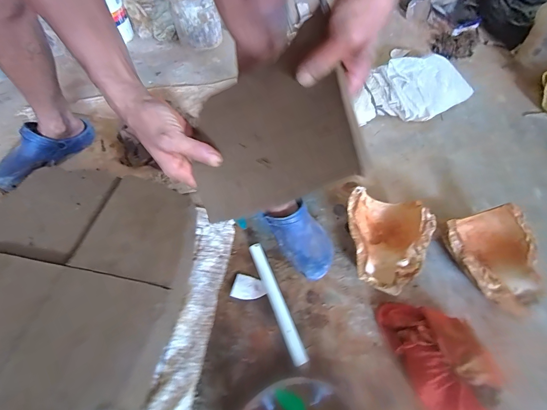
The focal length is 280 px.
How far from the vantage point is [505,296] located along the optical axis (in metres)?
0.579

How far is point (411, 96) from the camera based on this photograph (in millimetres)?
906

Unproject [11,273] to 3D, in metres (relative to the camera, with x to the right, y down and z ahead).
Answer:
(-0.426, 0.112, 0.450)

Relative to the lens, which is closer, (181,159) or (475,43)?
(181,159)

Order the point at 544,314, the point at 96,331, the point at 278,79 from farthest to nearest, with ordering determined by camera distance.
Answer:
the point at 544,314 → the point at 96,331 → the point at 278,79

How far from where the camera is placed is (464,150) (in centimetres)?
86.5

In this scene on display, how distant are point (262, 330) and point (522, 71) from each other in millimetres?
1319

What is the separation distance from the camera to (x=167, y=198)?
0.536 metres

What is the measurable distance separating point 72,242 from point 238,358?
381 millimetres

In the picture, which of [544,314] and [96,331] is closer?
[96,331]

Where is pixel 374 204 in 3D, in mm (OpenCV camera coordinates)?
(257, -1, 705)

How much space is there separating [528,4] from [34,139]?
6.105ft

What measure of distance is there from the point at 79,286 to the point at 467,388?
0.666 m

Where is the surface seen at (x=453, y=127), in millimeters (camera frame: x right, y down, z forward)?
(599, -259, 922)

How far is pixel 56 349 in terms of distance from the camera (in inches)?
15.55

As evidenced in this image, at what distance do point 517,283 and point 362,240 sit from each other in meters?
0.349

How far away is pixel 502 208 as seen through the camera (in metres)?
0.652

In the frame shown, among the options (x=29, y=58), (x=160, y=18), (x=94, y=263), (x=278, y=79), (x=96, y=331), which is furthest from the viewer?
(x=160, y=18)

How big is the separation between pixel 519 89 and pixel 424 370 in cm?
112.2

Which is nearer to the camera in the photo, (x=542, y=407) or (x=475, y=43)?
(x=542, y=407)

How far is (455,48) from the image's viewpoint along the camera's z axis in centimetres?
111.4

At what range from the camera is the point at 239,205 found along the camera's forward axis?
0.338 meters

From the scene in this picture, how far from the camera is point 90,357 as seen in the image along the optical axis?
0.400 meters
